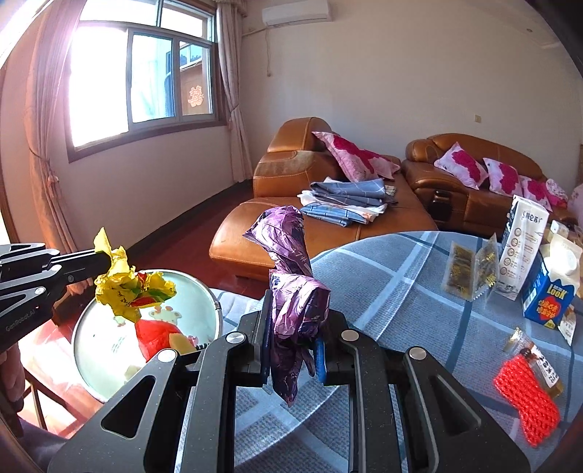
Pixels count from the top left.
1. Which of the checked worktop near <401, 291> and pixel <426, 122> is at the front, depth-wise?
the checked worktop near <401, 291>
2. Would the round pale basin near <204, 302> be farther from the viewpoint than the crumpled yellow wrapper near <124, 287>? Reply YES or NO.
YES
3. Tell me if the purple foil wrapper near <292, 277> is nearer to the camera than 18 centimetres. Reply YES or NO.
YES
